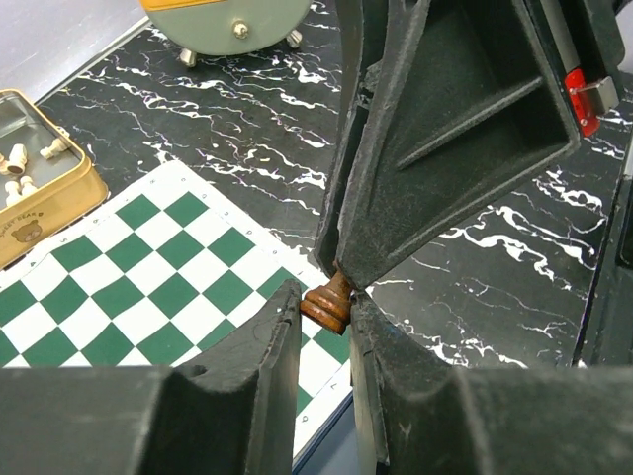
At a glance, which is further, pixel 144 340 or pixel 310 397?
pixel 144 340

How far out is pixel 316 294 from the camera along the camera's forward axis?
126mm

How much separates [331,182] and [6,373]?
0.366ft

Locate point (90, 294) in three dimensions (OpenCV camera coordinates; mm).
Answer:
(-218, 55, 419)

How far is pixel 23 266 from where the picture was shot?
438 mm

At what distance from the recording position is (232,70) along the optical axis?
614 millimetres

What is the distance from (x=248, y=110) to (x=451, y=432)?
1.871 feet

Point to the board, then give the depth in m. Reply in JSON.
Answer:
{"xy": [118, 297], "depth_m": 0.416}

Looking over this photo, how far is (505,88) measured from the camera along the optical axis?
5.04 inches

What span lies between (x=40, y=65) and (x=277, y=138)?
0.352 metres

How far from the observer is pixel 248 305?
409 mm

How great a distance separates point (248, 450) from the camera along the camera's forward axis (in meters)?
0.058

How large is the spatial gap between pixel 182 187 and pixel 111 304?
15.1 cm

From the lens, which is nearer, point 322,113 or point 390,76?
point 390,76

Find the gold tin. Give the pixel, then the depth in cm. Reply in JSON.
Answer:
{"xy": [14, 234], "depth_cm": 42.9}

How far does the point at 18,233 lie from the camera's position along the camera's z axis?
16.98 inches

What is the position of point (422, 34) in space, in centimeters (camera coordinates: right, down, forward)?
(3.0, -5.7, 12.0)

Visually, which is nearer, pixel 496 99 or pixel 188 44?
pixel 496 99

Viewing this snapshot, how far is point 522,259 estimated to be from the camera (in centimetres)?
43.0
